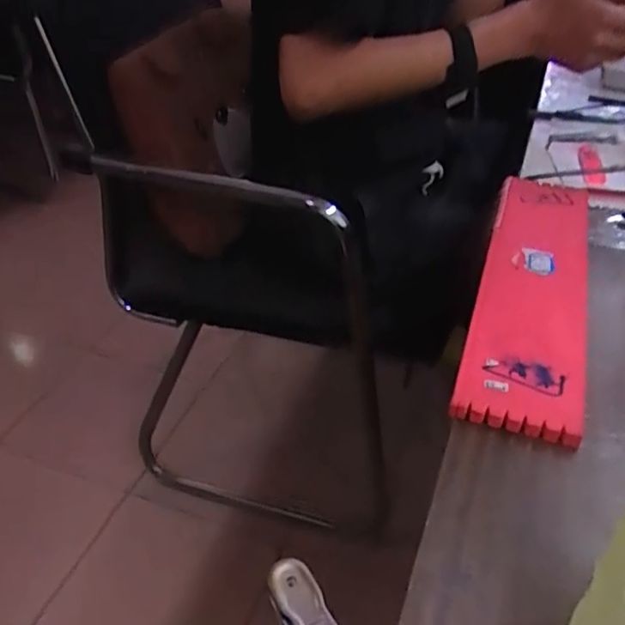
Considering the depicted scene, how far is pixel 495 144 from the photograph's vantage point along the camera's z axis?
87.1cm

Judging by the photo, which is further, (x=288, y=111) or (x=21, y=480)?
(x=21, y=480)

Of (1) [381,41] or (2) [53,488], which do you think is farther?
(2) [53,488]

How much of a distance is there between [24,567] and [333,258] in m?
1.025

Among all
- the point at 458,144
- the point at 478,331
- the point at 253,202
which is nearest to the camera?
the point at 478,331

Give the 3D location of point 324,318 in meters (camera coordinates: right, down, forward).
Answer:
(0.018, 0.008, 0.935)

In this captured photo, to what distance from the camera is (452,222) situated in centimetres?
87.4

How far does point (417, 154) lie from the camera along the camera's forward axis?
2.757 ft

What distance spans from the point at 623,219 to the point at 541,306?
0.198m

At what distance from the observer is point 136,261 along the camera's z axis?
0.989m

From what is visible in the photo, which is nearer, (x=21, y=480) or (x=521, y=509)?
(x=521, y=509)

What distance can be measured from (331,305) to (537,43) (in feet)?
1.368

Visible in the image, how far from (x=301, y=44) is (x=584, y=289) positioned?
34.3 centimetres

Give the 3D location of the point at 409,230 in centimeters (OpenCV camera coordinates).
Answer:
(13.0, -11.0, 85.9)

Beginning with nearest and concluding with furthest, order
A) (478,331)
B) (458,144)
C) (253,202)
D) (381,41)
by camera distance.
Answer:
1. (478,331)
2. (381,41)
3. (253,202)
4. (458,144)

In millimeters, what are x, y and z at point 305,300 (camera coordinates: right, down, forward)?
(-10, -16, 905)

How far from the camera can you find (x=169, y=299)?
3.047 ft

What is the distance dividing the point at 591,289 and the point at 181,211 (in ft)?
1.822

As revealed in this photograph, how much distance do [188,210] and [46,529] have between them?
0.844 m

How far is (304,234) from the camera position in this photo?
0.800 metres

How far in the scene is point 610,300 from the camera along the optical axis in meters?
0.502

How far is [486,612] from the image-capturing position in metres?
0.307

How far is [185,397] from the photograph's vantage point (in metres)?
1.294
